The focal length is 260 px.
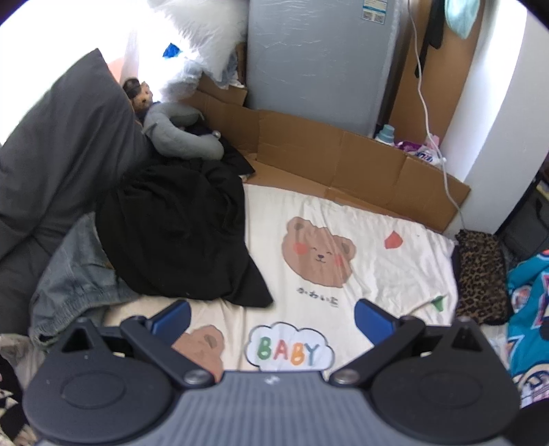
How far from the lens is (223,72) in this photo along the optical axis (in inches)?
25.99

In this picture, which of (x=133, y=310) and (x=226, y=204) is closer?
(x=133, y=310)

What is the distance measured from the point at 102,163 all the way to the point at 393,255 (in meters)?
0.838

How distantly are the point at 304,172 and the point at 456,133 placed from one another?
60.1cm

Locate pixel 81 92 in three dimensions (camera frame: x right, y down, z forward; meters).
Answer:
(-0.488, -0.378, 0.426)

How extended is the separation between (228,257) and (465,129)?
0.860 m

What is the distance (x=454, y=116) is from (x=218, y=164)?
0.889 m

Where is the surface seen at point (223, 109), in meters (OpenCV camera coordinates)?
(-0.168, -0.452, 0.783)

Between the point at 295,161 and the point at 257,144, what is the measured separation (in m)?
0.158

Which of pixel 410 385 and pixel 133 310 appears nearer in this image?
pixel 410 385

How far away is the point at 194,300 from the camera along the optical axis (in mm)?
537

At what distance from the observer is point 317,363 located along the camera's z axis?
47.0 centimetres

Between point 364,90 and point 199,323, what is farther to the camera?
point 364,90

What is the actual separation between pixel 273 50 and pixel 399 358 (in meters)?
0.826

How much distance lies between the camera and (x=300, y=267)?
0.615 m

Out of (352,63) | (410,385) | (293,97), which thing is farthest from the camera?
(293,97)

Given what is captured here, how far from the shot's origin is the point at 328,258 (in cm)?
63.6

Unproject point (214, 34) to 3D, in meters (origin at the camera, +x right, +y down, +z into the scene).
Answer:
(-0.170, -0.608, 0.553)

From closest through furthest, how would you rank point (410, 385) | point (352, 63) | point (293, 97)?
point (410, 385), point (352, 63), point (293, 97)

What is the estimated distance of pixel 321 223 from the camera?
710 millimetres

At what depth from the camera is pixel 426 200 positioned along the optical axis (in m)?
0.693

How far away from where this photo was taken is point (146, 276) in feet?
1.633

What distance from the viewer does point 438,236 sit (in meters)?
0.708
